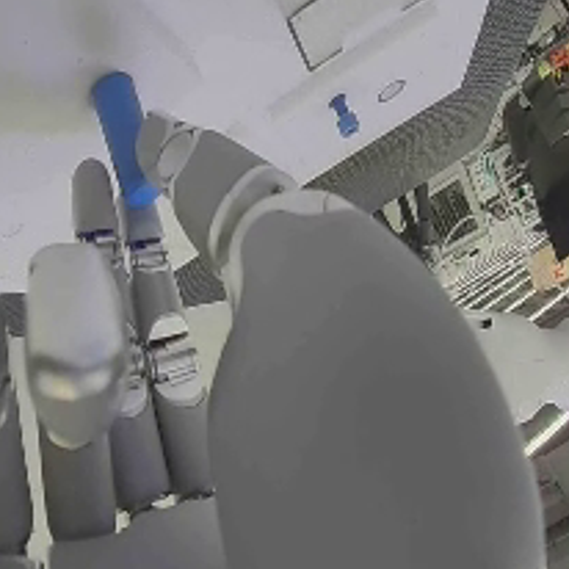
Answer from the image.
<question>Estimate the depth separation of the spot at (564, 365) relative to the peg at (117, 131). In centimetres, please. A rough figure will do.</question>
<answer>~28 cm</answer>
<question>Estimate the depth separation of the spot at (343, 75) relative to the spot at (255, 6). In centimetres, please. A rough figure will do.</question>
<answer>~8 cm</answer>
<question>Estimate the depth separation of the spot at (528, 125) relative to the spot at (178, 87). In centimetres, please. A rough figure will do.</question>
<answer>~167 cm</answer>
<question>Estimate the depth separation of the spot at (481, 100) relative to the spot at (487, 78). In centimetres, please. A rough figure will do.</question>
<answer>~6 cm</answer>
<question>what's the real distance the peg at (117, 131) to the spot at (481, 100)
In centimetres, please. A rough figure will do.</question>
<answer>~42 cm</answer>
